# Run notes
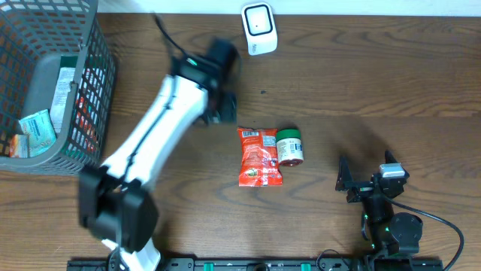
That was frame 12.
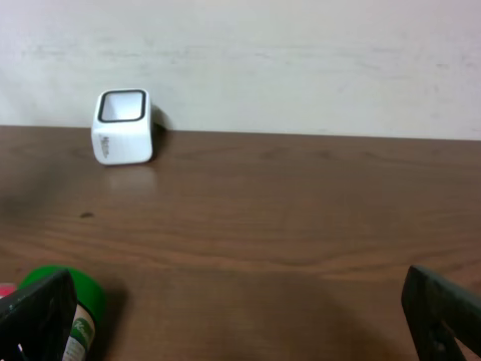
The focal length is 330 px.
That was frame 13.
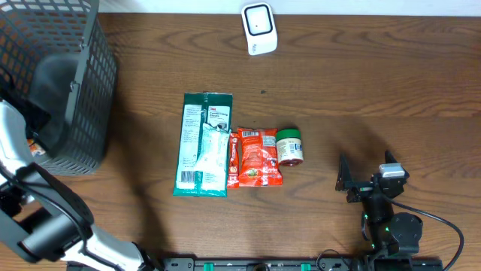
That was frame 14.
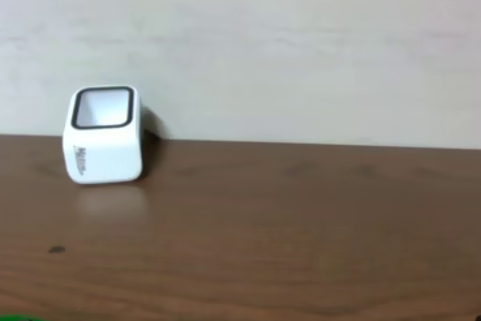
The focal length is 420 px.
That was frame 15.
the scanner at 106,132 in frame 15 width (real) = 89 millimetres.
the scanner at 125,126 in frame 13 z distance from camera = 482 millimetres.
